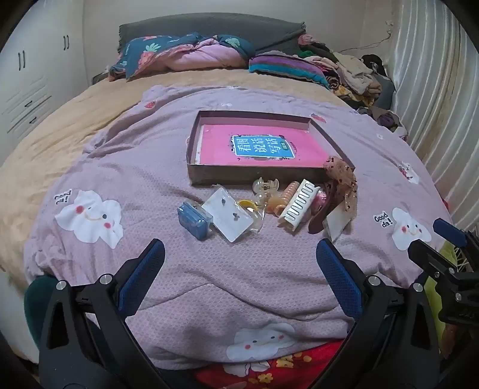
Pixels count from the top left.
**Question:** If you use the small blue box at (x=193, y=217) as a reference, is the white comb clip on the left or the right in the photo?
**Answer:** Right.

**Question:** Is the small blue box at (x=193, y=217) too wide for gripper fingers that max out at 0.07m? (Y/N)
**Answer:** N.

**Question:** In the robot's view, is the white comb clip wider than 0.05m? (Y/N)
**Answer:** N.

